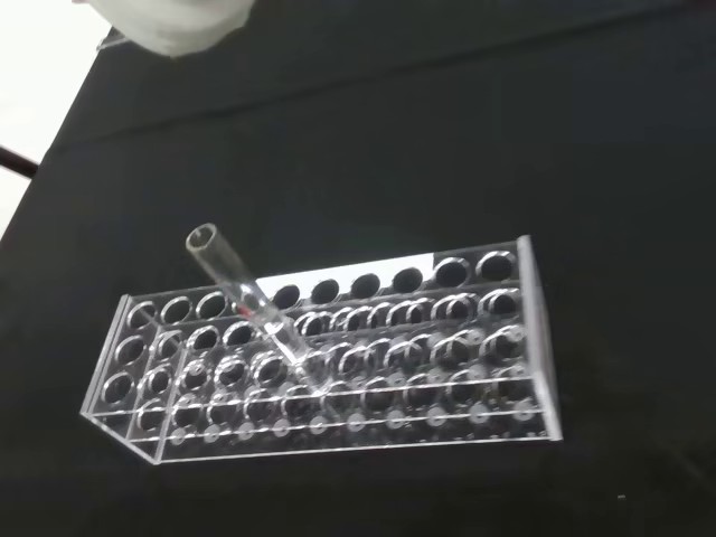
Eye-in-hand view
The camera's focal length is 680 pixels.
* **the tube @ (250, 305) camera distance:** 33.6 cm
* **point (122, 490) camera distance:** 42.2 cm
* **point (27, 506) camera distance:** 43.8 cm
* **point (278, 354) camera distance:** 36.6 cm
